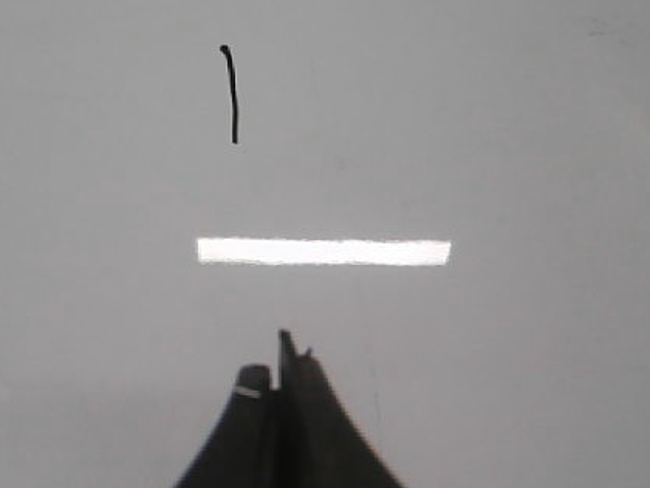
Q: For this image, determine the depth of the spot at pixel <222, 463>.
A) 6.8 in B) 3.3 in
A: B
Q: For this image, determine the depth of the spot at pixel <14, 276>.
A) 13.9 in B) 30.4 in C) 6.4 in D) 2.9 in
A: A
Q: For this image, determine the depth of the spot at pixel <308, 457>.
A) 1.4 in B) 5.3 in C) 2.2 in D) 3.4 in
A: D
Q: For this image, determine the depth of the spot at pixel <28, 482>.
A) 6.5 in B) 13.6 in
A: B
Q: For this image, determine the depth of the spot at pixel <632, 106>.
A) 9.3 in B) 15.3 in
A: B
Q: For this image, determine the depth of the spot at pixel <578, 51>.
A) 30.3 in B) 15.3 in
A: B
